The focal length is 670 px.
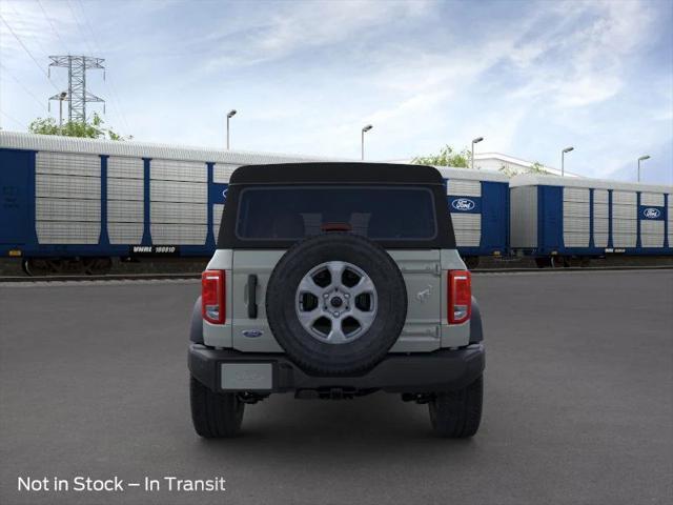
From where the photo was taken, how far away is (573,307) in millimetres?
14039

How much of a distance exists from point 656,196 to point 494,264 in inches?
366

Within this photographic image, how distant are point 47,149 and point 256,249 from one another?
18.2 meters

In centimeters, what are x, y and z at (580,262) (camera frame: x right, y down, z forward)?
(1171, 48, 3206)

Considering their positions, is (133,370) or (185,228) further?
(185,228)

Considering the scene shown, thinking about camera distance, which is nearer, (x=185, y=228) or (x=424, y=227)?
(x=424, y=227)

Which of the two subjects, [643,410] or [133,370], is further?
[133,370]

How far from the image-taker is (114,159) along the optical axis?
21.3 meters

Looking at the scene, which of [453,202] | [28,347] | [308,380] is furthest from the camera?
[453,202]

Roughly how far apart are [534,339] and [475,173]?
757 inches

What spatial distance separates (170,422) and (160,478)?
4.13 ft

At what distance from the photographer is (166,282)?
2041 centimetres

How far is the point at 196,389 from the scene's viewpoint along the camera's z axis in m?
4.54

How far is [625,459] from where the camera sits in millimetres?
4371

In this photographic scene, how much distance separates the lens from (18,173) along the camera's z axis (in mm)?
19828

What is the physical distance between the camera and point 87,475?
4.04m

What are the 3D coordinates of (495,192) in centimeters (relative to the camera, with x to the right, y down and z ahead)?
(677, -257, 2845)

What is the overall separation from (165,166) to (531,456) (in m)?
19.5

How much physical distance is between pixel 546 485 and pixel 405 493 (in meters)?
0.84

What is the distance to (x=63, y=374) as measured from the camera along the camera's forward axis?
7.08 m

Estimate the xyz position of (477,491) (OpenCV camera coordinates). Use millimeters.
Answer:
(794, 1343, 3758)

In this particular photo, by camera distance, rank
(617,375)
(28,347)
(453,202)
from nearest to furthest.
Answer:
(617,375), (28,347), (453,202)

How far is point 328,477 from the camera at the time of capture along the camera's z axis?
4016 mm
